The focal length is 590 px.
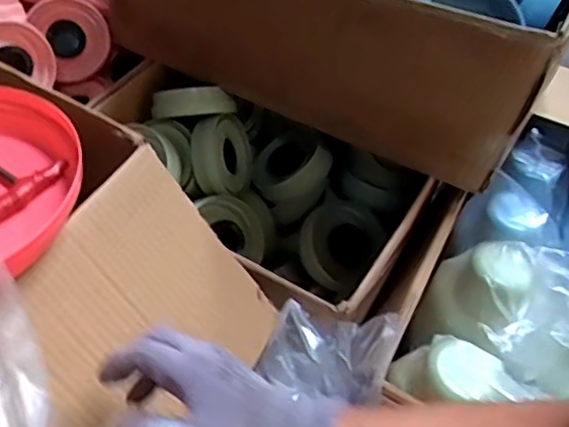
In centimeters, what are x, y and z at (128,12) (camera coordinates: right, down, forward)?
(-24.0, -30.8, 86.5)

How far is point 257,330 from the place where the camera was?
24.62 inches

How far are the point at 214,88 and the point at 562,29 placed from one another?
0.472 m

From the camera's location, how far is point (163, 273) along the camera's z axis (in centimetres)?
55.8

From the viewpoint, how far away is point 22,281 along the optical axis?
0.458 meters

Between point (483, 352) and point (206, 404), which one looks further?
point (483, 352)

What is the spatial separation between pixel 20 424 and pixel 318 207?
653mm

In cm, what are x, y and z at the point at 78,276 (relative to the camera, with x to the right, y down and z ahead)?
(-17.3, 5.2, 49.2)

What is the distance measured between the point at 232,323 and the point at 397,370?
25.5 cm

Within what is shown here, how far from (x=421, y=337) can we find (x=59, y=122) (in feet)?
1.755

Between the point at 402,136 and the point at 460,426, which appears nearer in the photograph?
the point at 460,426

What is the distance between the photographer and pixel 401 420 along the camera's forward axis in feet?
1.333

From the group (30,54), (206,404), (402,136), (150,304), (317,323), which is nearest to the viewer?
(206,404)

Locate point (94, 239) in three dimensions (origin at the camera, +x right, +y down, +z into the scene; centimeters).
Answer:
(-16.5, 2.2, 50.9)

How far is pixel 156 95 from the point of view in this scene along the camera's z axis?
89.4 cm

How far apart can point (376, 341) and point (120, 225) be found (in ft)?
0.908

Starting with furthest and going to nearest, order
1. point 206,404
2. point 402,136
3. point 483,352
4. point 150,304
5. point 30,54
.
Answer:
point 30,54 > point 402,136 > point 483,352 > point 150,304 > point 206,404

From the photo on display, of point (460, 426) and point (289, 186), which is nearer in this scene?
point (460, 426)

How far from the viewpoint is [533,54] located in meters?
0.602

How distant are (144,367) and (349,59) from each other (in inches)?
17.86

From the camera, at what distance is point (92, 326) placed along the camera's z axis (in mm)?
494

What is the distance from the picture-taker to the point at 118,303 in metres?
0.516

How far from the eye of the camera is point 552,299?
2.402ft
